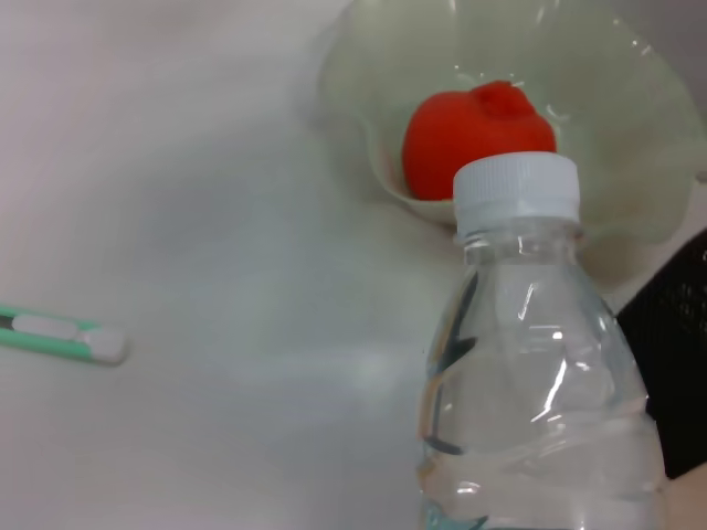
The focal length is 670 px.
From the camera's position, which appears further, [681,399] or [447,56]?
[447,56]

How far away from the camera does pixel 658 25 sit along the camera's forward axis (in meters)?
0.415

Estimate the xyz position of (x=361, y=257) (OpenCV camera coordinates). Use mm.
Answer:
(1, -5, 358)

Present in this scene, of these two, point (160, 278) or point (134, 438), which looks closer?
point (134, 438)

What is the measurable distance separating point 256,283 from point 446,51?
0.670 feet

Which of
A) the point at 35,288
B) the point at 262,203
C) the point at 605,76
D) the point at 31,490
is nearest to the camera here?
the point at 31,490

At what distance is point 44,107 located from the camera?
38.0cm

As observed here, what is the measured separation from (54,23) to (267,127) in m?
0.151

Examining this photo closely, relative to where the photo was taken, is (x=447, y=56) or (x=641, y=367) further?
(x=447, y=56)

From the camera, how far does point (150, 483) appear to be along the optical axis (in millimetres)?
278

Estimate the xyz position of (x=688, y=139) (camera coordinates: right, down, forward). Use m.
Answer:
(0.185, -0.071, 0.380)

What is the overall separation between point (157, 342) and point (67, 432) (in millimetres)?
53

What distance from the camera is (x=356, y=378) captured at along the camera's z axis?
31.9 cm

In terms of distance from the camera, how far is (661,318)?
0.275 m

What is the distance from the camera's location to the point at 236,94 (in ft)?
1.347

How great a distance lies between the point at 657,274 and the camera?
271 mm

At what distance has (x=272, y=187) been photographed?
375mm

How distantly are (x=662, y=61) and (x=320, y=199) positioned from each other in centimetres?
22.3

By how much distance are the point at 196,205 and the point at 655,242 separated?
0.781ft

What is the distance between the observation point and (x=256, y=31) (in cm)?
44.5

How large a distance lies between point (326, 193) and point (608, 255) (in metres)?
0.164

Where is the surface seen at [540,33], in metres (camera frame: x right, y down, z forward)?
(0.116, -0.151, 0.436)

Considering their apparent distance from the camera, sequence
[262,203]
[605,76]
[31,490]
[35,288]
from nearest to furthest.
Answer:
[31,490]
[35,288]
[262,203]
[605,76]
